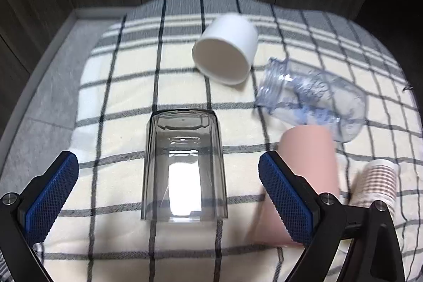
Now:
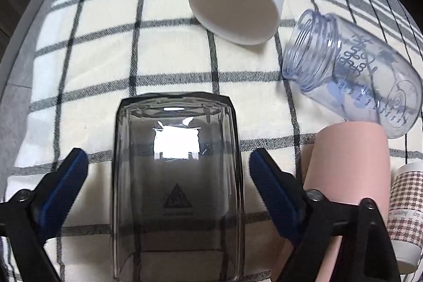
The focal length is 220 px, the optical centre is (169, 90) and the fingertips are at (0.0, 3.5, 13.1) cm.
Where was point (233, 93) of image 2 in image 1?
[222, 116]
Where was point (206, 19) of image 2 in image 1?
[204, 68]
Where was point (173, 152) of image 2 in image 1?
[181, 153]
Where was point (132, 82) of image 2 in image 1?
[154, 109]
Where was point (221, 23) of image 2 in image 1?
[213, 70]
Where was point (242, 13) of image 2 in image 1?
[226, 64]
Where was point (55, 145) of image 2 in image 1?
[97, 149]
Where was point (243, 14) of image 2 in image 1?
[227, 64]
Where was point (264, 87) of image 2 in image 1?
[243, 112]
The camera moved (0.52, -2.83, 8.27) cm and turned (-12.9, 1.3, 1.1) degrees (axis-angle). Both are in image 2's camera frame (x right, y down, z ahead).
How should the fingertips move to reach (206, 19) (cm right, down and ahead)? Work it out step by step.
Same point in image 1: (204, 68)
Lens distortion: small
Corrected for the turn = (204, 68) rotated by (12.9, -1.3, -1.1) degrees = (200, 15)
Shift in x = 200 − 206 = -6 px, too small to triangulate
Depth ≈ 16.7 cm
Right of the camera ≈ 3.0 cm
Down from the camera ≈ -5.7 cm
From the fingertips = (right, down, depth) − fingertips = (3.0, -5.7, 16.7) − (0.0, 3.5, 13.1) = (3.0, -9.2, 3.6) cm
Would closing now pinch that exact spot? no
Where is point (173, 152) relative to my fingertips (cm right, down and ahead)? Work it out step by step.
Same point in image 1: (181, 153)
Lens distortion: small
Corrected for the turn = (181, 153) rotated by (12.9, -1.3, -1.1) degrees = (176, 102)
Shift in y = 102 − 152 = -50 px
Pixels from centre = 102 − 90 = 12 px
Depth = (focal length × move down − pixels from centre × move ahead) ÷ shift = (220 × (-2.83) − 12 × 8.27) ÷ (-50) = (-622.6 − 99.24) ÷ (-50) = -721.84 ÷ (-50) = 14.4 cm
Right of the camera = (x − centre x) × depth ÷ focal length = (173 − 169) × 14.4 ÷ 220 = 0.3 cm
Down from the camera = (y − centre y) × depth ÷ focal length = (152 − 90) × 14.4 ÷ 220 = 4.1 cm
From the fingertips = (right, down, depth) − fingertips = (0.3, 4.1, 14.4) − (0.0, 3.5, 13.1) = (0.3, 0.6, 1.3) cm
Would closing now pinch that exact spot? maybe
